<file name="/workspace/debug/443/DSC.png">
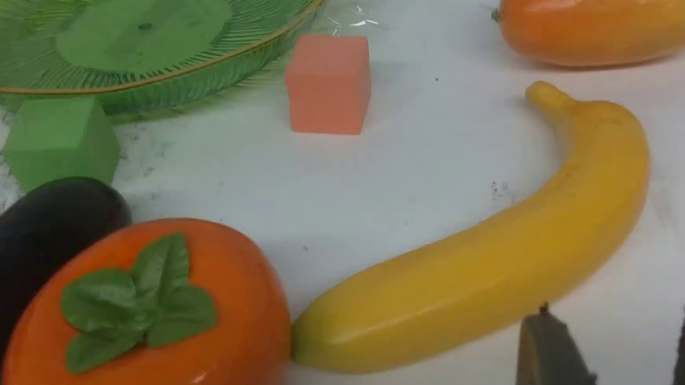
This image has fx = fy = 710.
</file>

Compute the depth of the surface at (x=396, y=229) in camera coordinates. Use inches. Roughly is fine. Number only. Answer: 12
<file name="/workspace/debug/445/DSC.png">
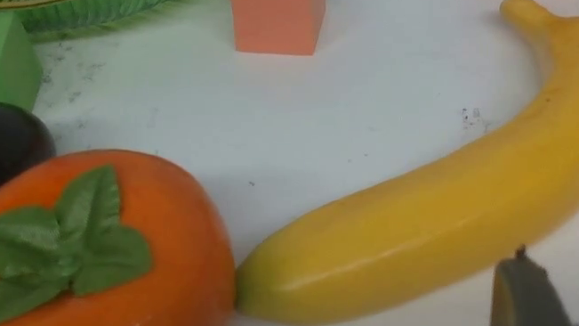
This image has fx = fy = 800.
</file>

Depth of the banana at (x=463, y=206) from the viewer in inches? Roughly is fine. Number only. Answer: 10
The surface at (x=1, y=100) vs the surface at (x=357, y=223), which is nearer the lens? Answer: surface at (x=357, y=223)
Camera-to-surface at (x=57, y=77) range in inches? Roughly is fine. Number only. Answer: 14
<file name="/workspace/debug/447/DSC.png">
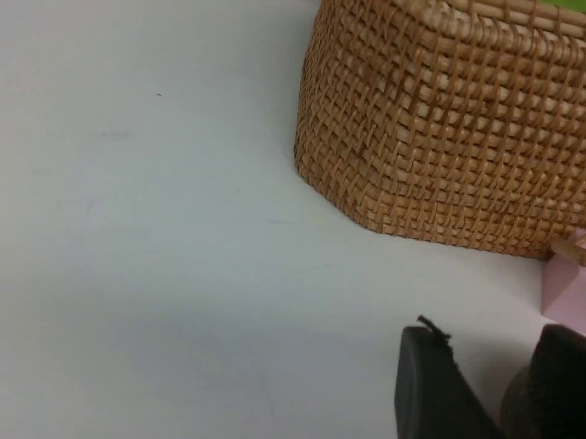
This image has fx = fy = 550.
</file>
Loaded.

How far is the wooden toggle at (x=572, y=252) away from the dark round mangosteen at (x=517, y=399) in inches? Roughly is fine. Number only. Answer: 3
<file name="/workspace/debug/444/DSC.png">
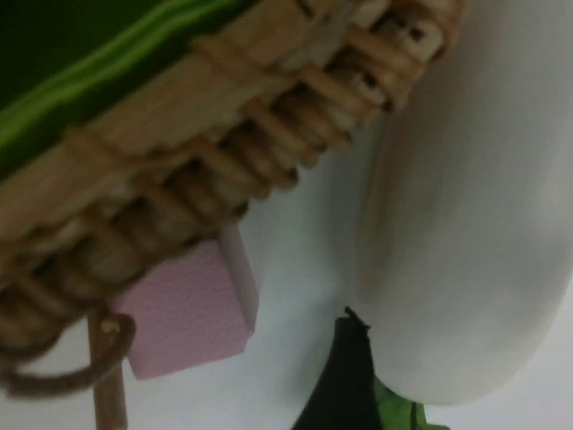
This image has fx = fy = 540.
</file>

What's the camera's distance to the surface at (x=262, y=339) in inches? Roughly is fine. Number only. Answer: 8
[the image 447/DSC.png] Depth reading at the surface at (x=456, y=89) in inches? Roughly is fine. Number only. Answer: 10
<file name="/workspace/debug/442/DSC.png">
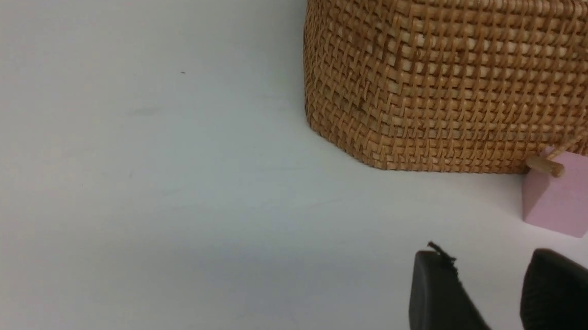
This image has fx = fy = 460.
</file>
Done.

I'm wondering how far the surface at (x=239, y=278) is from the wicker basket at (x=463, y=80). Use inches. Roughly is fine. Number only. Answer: 6
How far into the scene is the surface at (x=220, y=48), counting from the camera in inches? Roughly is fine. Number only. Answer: 16
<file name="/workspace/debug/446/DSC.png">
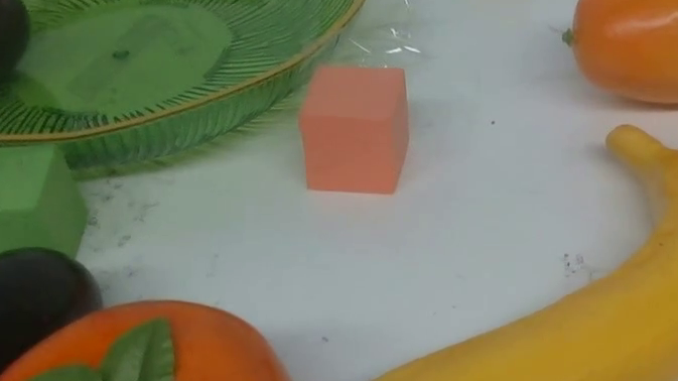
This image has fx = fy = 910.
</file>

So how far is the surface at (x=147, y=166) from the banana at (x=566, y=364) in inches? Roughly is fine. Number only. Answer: 8
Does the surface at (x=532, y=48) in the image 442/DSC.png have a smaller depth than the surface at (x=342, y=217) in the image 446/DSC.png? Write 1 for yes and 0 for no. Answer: 1
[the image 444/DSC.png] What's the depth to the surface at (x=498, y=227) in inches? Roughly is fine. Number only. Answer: 5
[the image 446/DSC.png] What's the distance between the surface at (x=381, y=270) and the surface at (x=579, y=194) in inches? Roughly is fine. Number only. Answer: 3
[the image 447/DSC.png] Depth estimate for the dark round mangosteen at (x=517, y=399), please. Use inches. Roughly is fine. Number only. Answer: 9
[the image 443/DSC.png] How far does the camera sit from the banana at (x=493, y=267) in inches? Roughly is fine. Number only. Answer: 10
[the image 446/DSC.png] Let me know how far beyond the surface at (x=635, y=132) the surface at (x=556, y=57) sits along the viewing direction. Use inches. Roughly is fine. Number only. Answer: 3
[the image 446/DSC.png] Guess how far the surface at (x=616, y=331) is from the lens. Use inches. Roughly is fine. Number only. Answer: 10
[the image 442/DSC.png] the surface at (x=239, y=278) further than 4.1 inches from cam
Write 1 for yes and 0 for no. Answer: 1
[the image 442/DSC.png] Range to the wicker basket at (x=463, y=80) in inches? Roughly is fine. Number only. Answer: 10
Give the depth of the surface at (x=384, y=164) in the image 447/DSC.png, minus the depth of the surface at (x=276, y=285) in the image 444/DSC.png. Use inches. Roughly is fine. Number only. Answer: 4
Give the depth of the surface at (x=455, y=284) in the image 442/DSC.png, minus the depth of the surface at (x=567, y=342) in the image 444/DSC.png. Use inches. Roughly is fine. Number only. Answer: -4
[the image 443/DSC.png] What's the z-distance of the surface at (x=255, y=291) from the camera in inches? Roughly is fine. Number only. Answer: 9
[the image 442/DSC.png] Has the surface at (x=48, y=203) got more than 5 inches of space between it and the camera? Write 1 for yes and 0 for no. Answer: 1
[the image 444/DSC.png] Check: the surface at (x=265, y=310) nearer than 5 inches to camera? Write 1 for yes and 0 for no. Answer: 0
